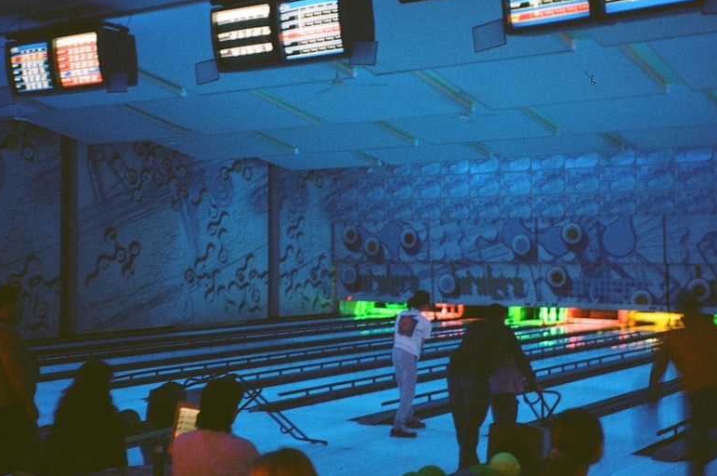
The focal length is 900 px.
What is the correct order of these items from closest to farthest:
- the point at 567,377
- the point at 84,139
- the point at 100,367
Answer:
the point at 100,367, the point at 567,377, the point at 84,139

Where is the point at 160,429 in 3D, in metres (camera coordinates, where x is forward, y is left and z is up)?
(5.48, 1.21, -1.17)

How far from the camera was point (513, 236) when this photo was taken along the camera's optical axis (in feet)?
59.6

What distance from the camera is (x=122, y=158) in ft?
50.2

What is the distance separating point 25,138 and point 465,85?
7.01 metres

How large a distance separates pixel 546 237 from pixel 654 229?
7.07ft

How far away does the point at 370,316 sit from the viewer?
1990 cm

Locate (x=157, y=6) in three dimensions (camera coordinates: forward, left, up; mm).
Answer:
(6060, 1375, 1578)

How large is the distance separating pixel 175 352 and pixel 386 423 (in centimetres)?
557

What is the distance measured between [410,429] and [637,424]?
192 cm

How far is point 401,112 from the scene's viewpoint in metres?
12.1

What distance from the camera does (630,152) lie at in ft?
54.6

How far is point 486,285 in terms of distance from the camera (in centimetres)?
1864

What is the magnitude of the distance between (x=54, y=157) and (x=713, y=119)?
9.86 m

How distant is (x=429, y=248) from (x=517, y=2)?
14977 millimetres

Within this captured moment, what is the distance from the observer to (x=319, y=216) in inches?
795

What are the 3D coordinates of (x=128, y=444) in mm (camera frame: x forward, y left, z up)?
(5389, 1382, -1242)

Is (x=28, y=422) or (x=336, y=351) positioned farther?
(x=336, y=351)

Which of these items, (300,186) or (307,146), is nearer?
(307,146)

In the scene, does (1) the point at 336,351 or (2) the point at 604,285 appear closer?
(1) the point at 336,351

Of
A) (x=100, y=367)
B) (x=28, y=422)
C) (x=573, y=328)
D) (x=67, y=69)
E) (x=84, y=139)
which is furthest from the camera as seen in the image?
(x=573, y=328)

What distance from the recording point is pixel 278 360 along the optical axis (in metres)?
11.5

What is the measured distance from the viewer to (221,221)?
57.0 feet
